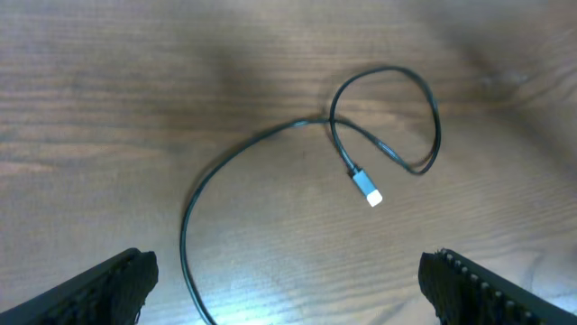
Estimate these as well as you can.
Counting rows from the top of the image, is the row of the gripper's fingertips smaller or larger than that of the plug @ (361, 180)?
larger
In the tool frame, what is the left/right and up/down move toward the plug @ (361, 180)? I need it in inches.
right by 2.8, then down by 2.9
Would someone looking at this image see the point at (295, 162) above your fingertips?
yes
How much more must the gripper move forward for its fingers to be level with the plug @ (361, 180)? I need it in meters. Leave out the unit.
0.188
